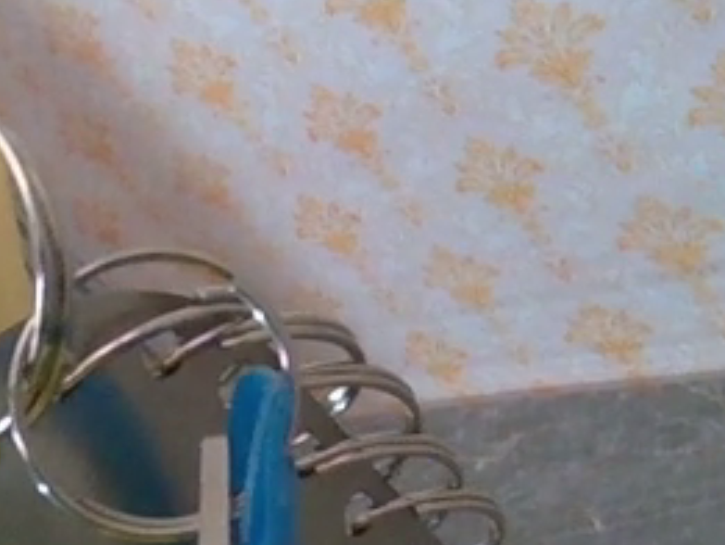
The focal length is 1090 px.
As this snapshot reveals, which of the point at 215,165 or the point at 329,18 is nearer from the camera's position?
the point at 329,18

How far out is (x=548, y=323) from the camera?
2.223 ft

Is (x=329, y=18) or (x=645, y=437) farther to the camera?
(x=645, y=437)

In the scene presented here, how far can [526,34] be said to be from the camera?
53.3 centimetres

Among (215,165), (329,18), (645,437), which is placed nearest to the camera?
(329,18)

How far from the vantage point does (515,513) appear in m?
0.64

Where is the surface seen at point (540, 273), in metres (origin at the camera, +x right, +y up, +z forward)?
(0.102, -0.002, 0.647)

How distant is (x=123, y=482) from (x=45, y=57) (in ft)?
2.23

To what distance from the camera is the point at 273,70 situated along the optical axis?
629 millimetres

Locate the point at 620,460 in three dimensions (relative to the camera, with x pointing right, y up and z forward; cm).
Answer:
(14.6, -10.7, 62.1)

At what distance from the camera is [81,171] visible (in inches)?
31.21

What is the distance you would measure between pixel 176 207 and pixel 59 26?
0.484 ft

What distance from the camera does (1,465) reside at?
0.244ft

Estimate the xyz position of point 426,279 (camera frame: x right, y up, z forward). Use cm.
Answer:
(4.0, -0.6, 70.1)

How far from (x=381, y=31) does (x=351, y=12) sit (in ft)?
0.06

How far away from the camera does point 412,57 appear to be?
0.57 metres

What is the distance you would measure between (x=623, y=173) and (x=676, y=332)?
11.5 cm

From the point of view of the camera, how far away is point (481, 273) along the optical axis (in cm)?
67.0

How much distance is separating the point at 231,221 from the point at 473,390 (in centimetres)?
20.5

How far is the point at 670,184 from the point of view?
55.9 cm

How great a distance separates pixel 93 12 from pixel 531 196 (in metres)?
0.28

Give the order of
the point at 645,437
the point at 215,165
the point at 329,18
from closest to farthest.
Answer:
the point at 329,18
the point at 645,437
the point at 215,165
